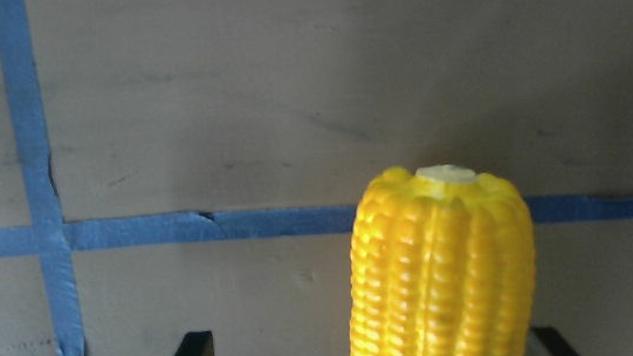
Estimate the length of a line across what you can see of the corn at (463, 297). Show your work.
Actual size ≈ 4.8 cm
Edges: (353, 296), (532, 299)
Size in the image = √((532 − 353)² + (299 − 296)²) = 179 px
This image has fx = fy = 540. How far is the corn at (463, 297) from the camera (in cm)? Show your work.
Depth = focal length × actual size ÷ size in the image = 540 × 4.8 ÷ 179 = 14.5 cm
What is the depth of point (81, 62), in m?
0.163
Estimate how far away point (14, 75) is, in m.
0.163
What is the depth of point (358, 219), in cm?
15.4
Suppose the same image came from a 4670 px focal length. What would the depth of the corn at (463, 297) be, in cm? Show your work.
Depth = focal length × actual size ÷ size in the image = 4670 × 4.8 ÷ 179 = 125.2 cm
